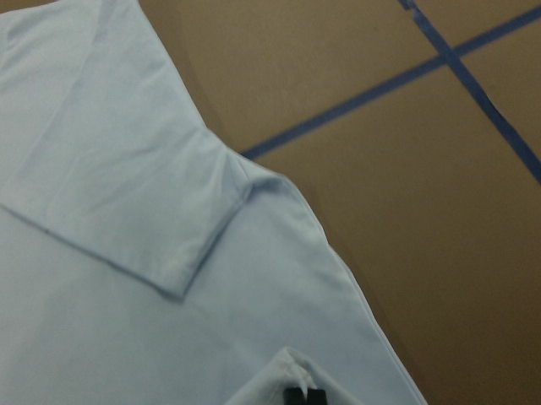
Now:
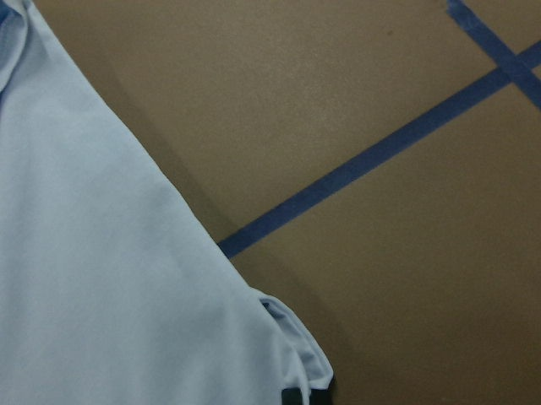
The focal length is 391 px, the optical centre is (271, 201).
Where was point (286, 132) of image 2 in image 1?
[302, 83]
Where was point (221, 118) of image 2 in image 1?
[260, 71]
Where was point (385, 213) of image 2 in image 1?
[359, 135]
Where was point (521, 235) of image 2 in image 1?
[438, 152]
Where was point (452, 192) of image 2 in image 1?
[401, 126]
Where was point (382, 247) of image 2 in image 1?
[355, 154]
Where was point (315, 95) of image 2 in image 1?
[323, 62]
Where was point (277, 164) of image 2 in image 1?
[295, 102]
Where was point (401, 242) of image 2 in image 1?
[366, 152]
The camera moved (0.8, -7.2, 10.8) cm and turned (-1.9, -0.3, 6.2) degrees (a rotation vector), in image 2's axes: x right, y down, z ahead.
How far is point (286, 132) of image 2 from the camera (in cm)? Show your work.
Match in image 1: (302, 83)
Lens distortion: small
Without the rotation = (302, 83) rotated by (1.9, 0.3, -6.2) degrees = (291, 66)
Parallax in y = 66 - 132 = -66 px
Pixels from centre = 66 - 201 = -135 px
Depth = (focal length * move down - pixels from centre * move ahead) / parallax = (391 * (-7.2) - (-135) * 10.8) / (-66) = (-2815.2 - (-1458)) / (-66) = -1357.2 / (-66) = 20.6 cm
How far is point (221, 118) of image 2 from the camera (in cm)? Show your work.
Match in image 1: (260, 71)
Lens distortion: small
Without the rotation = (260, 71) rotated by (1.9, 0.3, -6.2) degrees = (247, 58)
Parallax in y = 58 - 118 = -60 px
Pixels from centre = 58 - 201 = -143 px
Depth = (focal length * move down - pixels from centre * move ahead) / parallax = (391 * (-7.2) - (-143) * 10.8) / (-60) = (-2815.2 - (-1544.4)) / (-60) = -1270.8 / (-60) = 21.2 cm
